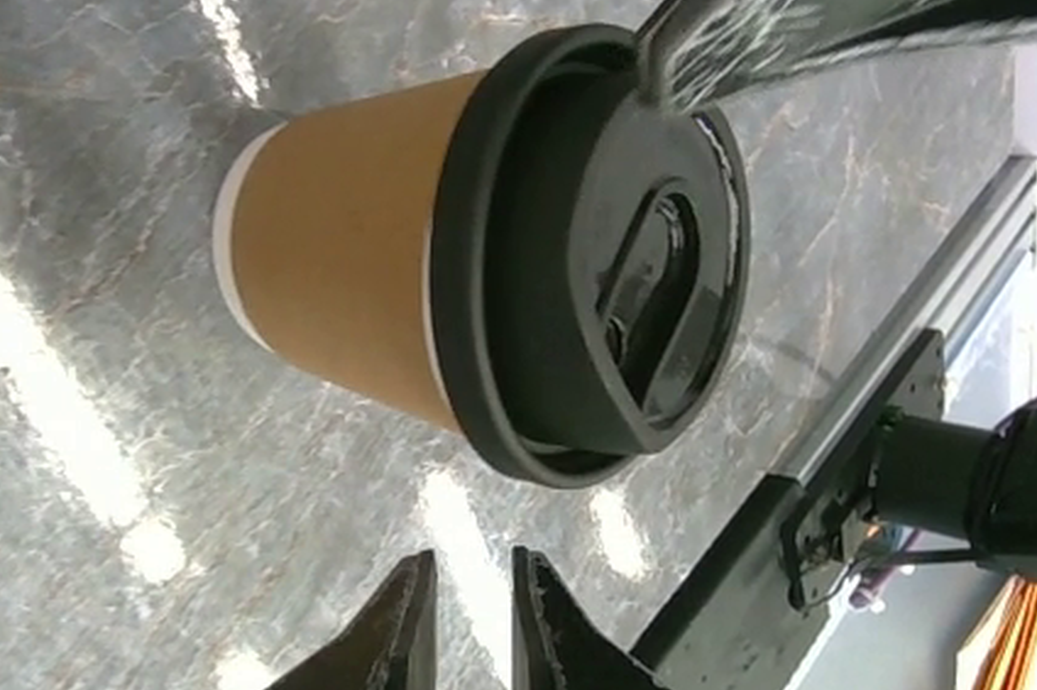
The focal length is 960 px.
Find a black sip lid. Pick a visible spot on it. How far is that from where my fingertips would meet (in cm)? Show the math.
Where the fingertips would meet: pixel (470, 573), depth ≈ 14.9 cm
Black sip lid: pixel (590, 243), depth ≈ 15.8 cm
Ahead = object depth − fingertip depth = 15.8 − 14.9 = 0.9 cm
Right of the fingertips ≈ 2.0 cm
Down from the fingertips ≈ -5.3 cm
Total distance = √(ahead² + right² + down²) = √(0.9² + 2.0² + (-5.3)²) = 5.7 cm
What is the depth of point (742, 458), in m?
0.45
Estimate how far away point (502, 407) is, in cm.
16.5
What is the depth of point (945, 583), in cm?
73.8
